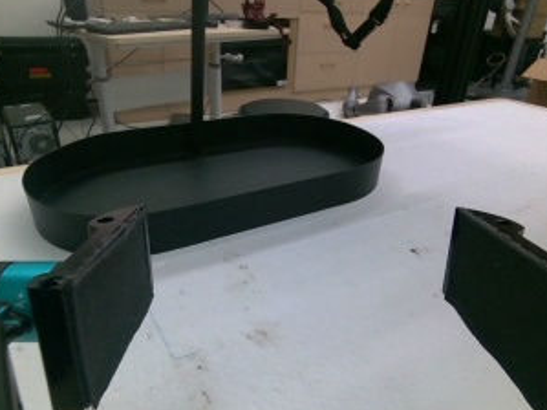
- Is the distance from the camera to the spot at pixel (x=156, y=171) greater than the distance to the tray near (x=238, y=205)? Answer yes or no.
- yes
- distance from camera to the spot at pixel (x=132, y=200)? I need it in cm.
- 31.9 cm.
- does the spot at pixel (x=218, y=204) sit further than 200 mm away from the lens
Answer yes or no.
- yes
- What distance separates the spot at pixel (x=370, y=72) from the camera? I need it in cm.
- 300.8 cm, roughly.
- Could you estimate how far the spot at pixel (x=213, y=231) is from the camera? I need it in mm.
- The depth is 273 mm.
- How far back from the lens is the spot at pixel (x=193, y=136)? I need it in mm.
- Approximately 389 mm.
